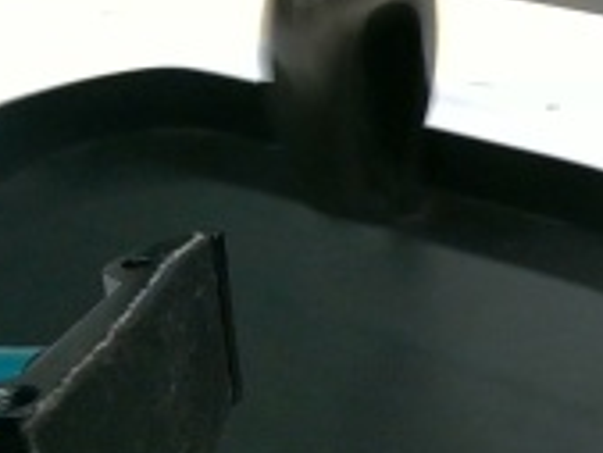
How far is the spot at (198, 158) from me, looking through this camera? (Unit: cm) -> 29.1 cm
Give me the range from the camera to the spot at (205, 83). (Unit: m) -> 0.279 m
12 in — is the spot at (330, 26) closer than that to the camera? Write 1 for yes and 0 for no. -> 1
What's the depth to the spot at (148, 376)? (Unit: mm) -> 86 mm
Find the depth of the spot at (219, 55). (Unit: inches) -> 13.1 in
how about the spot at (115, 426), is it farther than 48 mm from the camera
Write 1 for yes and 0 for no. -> 1
